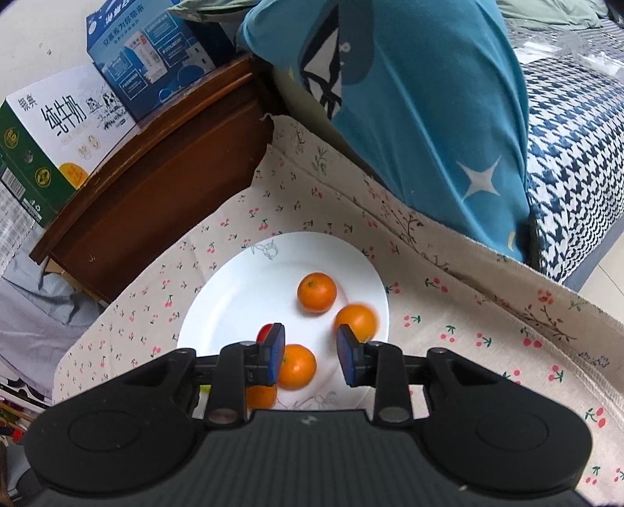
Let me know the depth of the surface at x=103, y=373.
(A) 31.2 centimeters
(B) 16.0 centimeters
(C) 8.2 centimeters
(A) 31.2 centimeters
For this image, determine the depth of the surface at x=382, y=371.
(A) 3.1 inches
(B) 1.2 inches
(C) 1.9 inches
(A) 3.1 inches
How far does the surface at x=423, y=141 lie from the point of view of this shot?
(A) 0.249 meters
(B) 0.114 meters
(B) 0.114 meters
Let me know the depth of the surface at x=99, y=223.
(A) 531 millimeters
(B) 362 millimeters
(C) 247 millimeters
(B) 362 millimeters
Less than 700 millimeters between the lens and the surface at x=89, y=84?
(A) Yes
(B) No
(A) Yes
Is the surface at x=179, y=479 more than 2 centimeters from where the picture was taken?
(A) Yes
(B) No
(A) Yes
